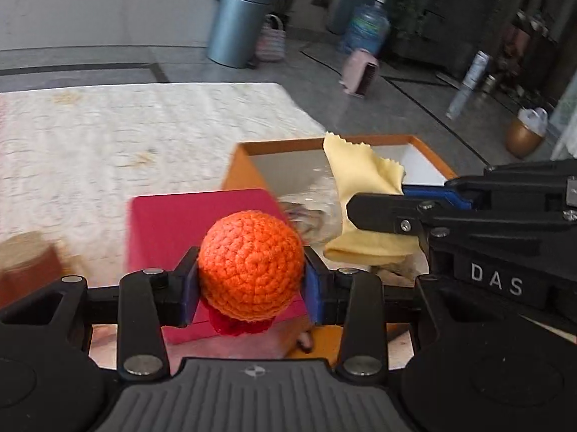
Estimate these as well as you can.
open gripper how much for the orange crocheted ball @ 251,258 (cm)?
3.6 centimetres.

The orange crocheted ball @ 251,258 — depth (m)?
0.118 metres.

